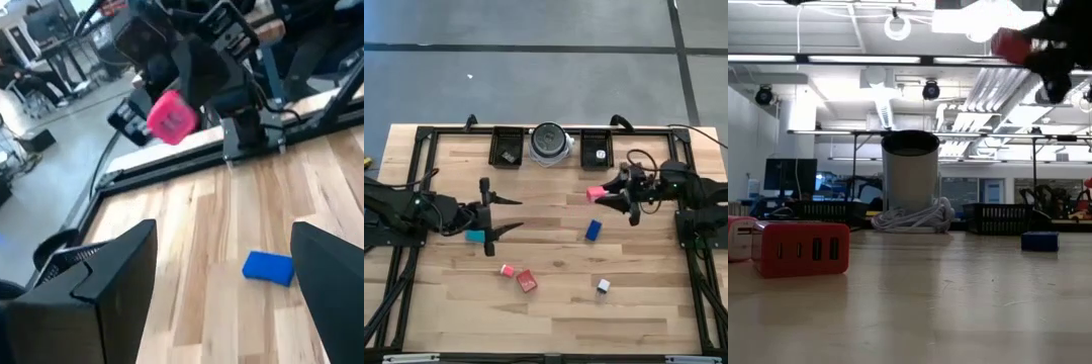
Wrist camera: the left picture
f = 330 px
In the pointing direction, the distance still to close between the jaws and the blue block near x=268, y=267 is 10.0 inches.
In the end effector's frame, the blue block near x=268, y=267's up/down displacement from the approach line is 7.2 inches down.
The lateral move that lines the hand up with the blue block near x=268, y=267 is 3.1 inches right.
